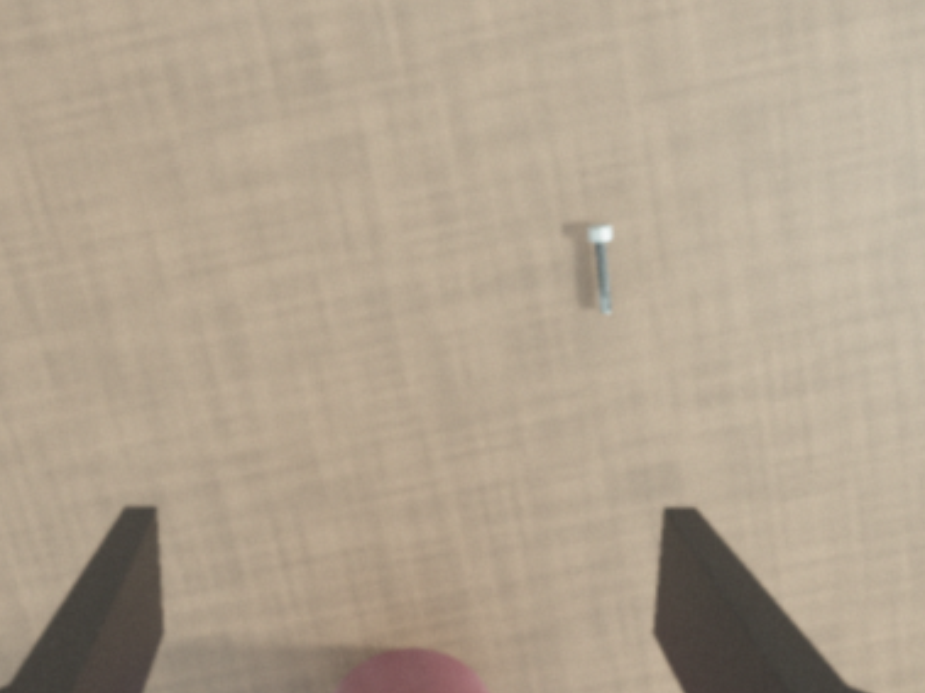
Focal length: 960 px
Please check if the fingers are aligned to the bolt seen at (x=600, y=255) within 0.03 metres. Yes or no? No.
Please check if the fingers are aligned to the point at (x=666, y=182) within 0.04 metres. Yes or no? No.
Please check if the fingers are aligned to the point at (x=850, y=424) within 0.05 metres. Yes or no? No.
Along the tool's pointing axis, how far past the tip is the bolt seen at (x=600, y=255)? Round it. Tell me briefly. Approx. 0.09 metres.
